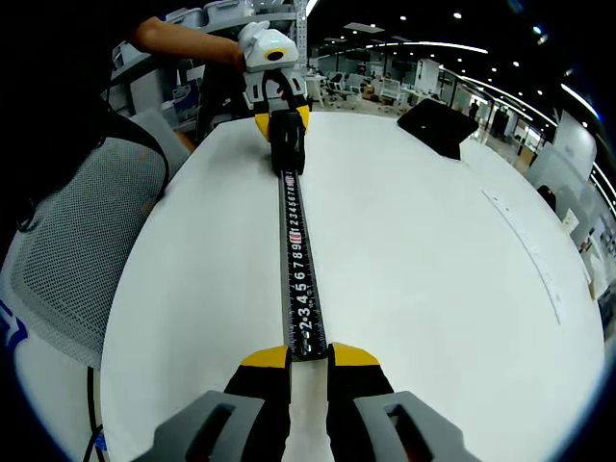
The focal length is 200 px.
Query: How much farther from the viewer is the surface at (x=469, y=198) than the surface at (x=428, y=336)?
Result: Close to 12.9 centimeters.
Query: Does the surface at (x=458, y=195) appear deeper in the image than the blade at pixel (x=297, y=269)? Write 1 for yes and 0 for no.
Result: 1
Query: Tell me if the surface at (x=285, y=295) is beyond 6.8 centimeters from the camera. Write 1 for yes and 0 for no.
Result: 1
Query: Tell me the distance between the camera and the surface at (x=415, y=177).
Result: Looks like 28.2 centimeters.
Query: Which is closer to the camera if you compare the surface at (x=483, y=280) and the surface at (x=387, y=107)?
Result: The surface at (x=483, y=280) is in front.
